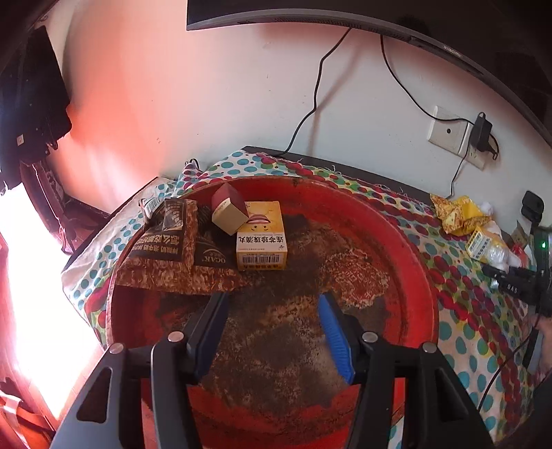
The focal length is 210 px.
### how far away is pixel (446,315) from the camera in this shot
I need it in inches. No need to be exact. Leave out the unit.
7

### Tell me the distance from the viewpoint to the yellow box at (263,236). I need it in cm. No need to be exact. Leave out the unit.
22

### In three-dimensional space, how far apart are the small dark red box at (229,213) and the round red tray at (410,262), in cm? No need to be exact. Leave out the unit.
21

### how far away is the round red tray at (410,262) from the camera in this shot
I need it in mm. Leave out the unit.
204

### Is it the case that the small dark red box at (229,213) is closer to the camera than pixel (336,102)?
yes

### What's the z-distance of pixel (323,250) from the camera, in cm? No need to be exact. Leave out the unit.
25

